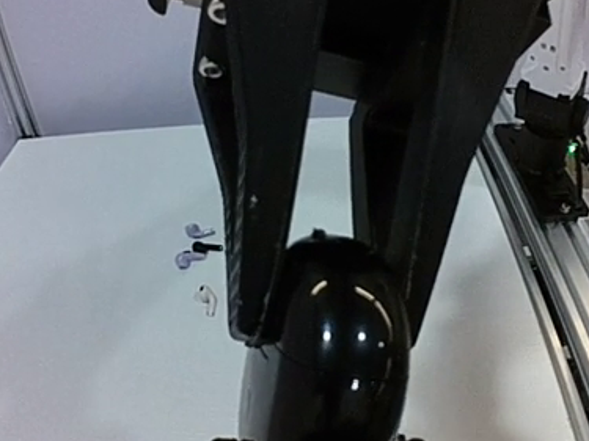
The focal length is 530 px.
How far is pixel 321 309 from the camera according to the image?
0.08 metres

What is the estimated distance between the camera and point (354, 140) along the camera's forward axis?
0.459 ft

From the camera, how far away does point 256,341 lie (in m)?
0.09

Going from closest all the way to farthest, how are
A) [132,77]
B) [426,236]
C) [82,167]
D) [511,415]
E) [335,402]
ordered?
[335,402] → [426,236] → [511,415] → [82,167] → [132,77]

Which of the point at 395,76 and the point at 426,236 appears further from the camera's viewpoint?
the point at 395,76

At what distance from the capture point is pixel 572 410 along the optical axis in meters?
0.40

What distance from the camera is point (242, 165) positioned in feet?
0.29

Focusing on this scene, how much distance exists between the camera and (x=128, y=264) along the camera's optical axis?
22.61 inches

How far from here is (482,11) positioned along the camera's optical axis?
0.296 feet

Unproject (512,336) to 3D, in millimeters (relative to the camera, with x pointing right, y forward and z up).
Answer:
(203, 466, -111)

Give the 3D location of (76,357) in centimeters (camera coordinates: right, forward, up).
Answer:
(-21.4, 48.5, -13.5)

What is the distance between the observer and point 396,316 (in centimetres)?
7.8

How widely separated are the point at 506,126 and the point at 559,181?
131mm

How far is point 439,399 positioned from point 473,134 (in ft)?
1.27

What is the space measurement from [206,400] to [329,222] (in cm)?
25.2

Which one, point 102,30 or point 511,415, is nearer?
point 511,415

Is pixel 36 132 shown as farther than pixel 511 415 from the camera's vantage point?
Yes

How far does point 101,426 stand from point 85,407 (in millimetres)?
27

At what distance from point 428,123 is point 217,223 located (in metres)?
0.54

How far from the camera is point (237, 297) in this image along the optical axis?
0.286ft

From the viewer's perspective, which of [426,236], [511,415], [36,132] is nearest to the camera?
[426,236]

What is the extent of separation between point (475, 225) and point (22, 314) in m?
0.51

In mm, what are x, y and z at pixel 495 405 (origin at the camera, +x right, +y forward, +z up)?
(169, 416, -160)
